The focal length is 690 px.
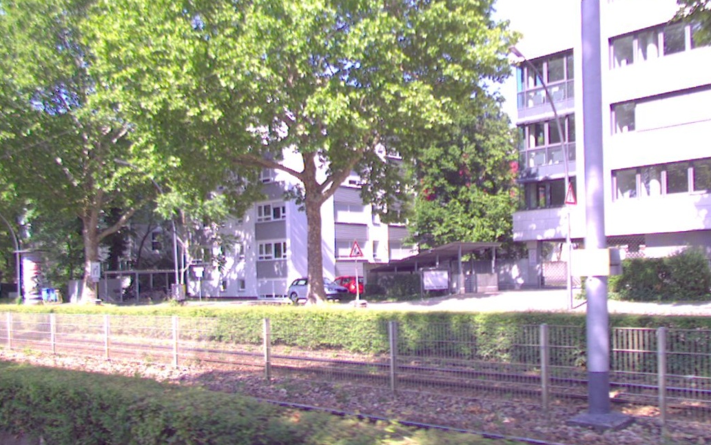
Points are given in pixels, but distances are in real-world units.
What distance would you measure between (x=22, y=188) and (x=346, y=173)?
77.3ft

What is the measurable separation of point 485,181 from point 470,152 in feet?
12.8

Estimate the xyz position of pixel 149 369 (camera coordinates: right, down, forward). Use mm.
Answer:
(-3690, 2588, 12641)

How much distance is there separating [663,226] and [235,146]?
66.3 feet

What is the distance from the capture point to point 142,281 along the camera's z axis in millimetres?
60387

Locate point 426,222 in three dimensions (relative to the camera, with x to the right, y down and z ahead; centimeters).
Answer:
(562, 4, 5380)

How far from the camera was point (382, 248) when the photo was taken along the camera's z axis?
5839cm

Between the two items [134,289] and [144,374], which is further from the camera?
[134,289]

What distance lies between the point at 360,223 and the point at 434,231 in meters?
6.66

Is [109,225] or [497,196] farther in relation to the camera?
[109,225]

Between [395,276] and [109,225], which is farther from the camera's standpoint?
[109,225]

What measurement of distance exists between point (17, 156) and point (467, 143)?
31.3m

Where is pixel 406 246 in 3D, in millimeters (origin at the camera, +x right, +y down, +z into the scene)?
(4277, 1934, 56656)

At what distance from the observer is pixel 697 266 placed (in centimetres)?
2306

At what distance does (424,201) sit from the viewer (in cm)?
5819

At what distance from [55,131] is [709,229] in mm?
44105

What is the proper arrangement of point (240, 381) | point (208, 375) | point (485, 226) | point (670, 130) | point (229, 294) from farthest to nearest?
point (229, 294) > point (485, 226) > point (670, 130) > point (208, 375) > point (240, 381)

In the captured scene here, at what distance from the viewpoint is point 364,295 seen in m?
36.9

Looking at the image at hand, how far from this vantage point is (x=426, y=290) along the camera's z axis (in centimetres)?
3233

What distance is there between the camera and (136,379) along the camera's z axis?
11188 mm

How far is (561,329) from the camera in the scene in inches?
395

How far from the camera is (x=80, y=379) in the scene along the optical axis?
11779mm

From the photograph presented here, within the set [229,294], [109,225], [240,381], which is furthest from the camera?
[109,225]
